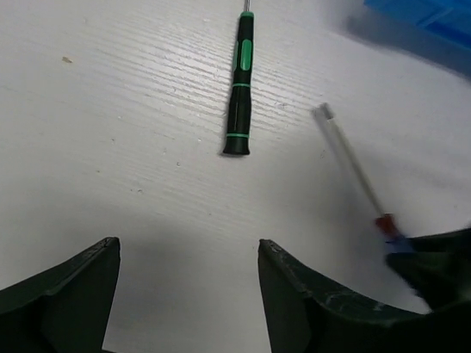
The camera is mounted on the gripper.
Prompt: How far forward of the tool tip is the screwdriver at 238,115, along the tool axis?
Response: 121 mm from the fingertips.

Prompt: how far forward along the tool axis is the bright blue three-compartment plastic tray at 453,18 relative to the finger tips
Response: Around 145 mm forward.

Prompt: Do we move right or left to line up with the bright blue three-compartment plastic tray at 453,18?
Response: Right!

Prompt: Camera view: the screwdriver at 238,115 left or right of the gripper?
Response: Confirmed: right.

